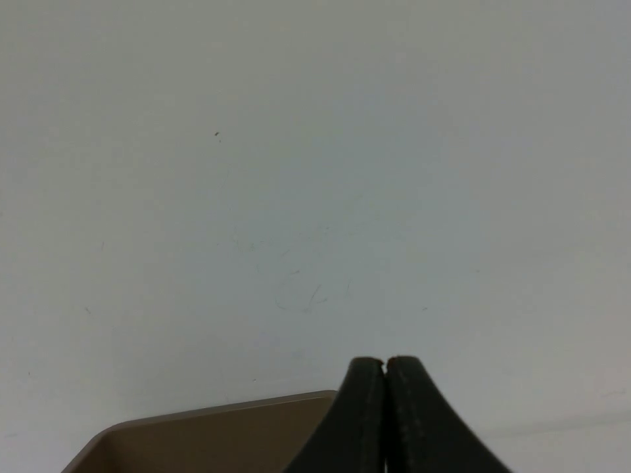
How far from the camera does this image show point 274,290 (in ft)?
2.215

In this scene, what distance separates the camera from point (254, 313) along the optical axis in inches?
27.06

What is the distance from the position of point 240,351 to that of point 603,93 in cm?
47.8

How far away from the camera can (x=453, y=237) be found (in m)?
0.625

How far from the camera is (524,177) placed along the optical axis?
23.40 inches

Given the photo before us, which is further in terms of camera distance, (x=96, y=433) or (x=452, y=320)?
(x=96, y=433)

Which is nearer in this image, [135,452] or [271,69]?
[271,69]

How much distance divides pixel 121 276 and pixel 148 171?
0.130m

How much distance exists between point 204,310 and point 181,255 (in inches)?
2.71

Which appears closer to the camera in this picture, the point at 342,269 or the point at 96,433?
the point at 342,269

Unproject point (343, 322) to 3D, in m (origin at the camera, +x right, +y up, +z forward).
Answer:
(0.032, -0.098, 0.675)

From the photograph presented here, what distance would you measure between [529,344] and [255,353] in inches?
12.34

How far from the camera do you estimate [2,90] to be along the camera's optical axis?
0.647m

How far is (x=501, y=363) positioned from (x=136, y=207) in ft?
1.443

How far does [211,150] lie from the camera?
63.5cm

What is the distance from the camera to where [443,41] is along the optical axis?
566 millimetres

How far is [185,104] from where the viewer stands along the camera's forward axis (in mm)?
624

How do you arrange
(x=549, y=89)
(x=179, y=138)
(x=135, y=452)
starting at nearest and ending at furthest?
(x=549, y=89), (x=179, y=138), (x=135, y=452)

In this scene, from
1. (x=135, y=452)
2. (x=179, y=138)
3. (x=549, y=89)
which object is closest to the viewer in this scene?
(x=549, y=89)

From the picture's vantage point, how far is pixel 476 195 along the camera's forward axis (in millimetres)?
608

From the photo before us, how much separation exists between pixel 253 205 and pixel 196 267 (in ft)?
0.325

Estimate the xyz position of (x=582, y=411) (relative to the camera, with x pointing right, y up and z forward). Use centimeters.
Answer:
(30.7, -20.2, 66.2)

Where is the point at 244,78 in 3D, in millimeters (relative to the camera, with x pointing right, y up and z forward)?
(-70, 157, 606)
